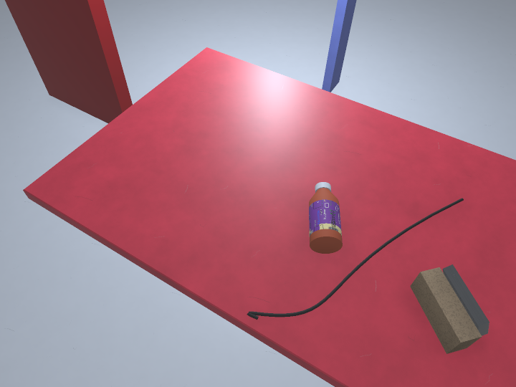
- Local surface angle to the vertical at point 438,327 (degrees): 0
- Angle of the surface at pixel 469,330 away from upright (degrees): 90
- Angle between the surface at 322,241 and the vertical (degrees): 0
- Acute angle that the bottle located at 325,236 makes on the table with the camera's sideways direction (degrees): 86
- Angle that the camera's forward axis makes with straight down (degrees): 39
